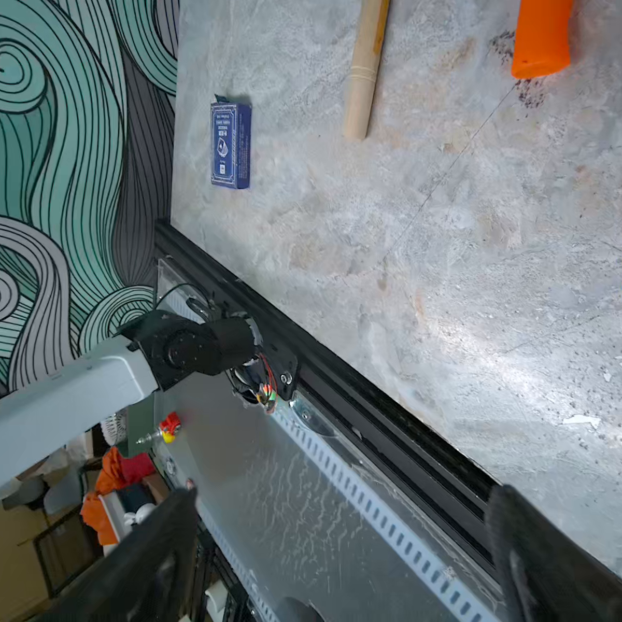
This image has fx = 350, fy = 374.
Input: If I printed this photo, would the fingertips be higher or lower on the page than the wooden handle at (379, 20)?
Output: lower
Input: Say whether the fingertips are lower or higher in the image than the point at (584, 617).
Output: higher
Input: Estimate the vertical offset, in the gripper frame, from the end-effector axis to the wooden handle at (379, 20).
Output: up by 15.5cm
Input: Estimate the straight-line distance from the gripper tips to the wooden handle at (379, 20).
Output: 32.3cm
